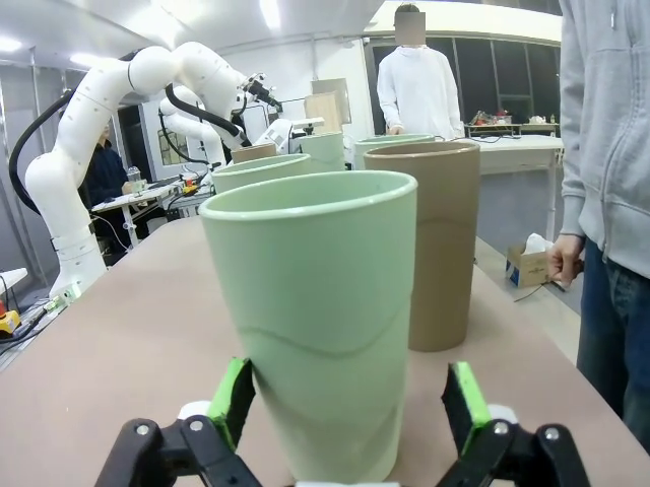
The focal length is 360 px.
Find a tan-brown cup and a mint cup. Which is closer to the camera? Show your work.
Tan-brown cup: pixel (445, 167), depth ≈ 21.9 cm
Mint cup: pixel (312, 251), depth ≈ 9.4 cm
Depths: 9.4 < 21.9
Answer: mint cup
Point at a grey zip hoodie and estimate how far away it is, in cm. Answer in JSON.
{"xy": [590, 98], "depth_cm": 37.6}
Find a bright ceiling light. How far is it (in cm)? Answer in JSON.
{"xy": [274, 24], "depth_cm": 460.0}
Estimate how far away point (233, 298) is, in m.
0.11
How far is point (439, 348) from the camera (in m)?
0.28
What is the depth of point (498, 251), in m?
2.71
